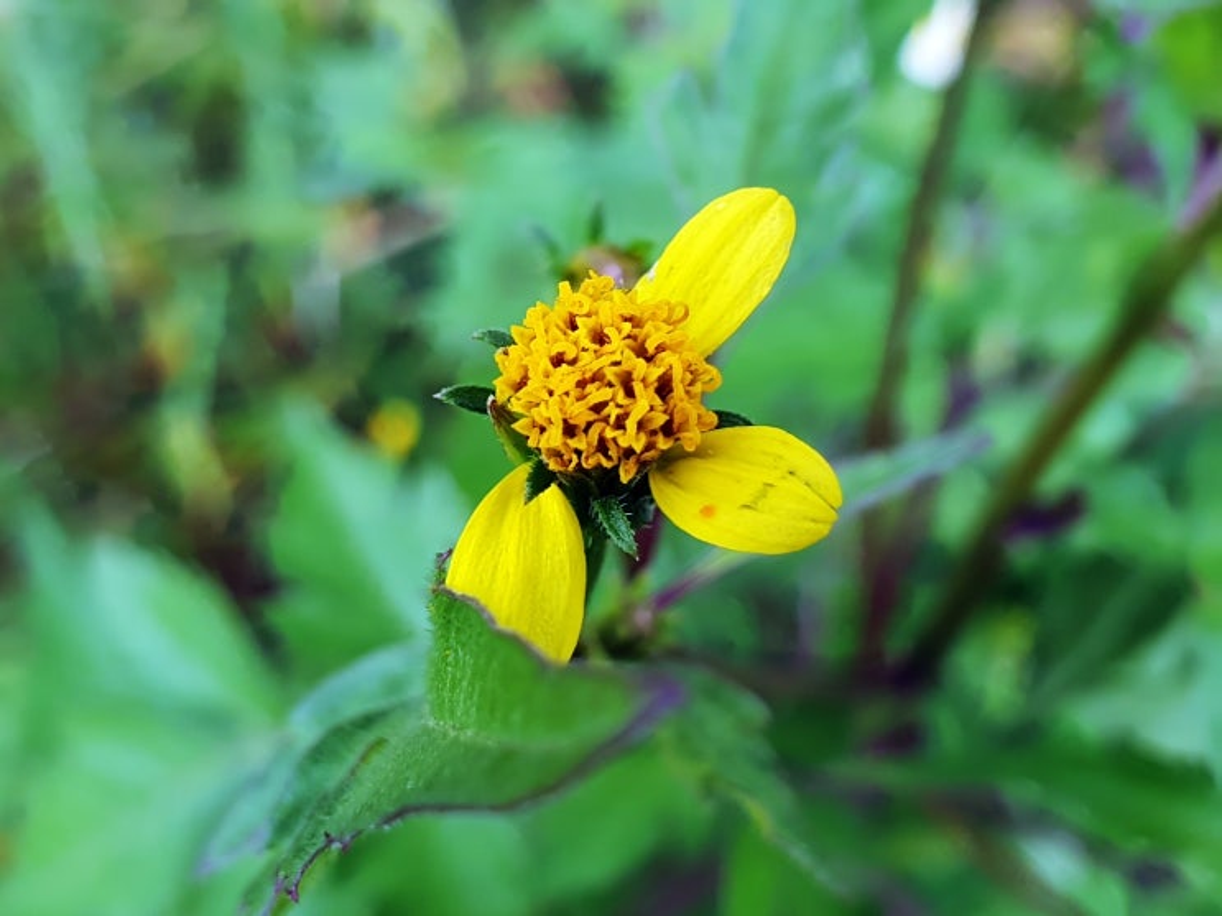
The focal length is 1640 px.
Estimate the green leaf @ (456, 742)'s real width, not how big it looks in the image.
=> 0.8 cm
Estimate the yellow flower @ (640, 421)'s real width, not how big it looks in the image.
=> 2.1 cm
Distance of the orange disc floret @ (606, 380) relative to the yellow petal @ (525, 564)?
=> 0.9 cm
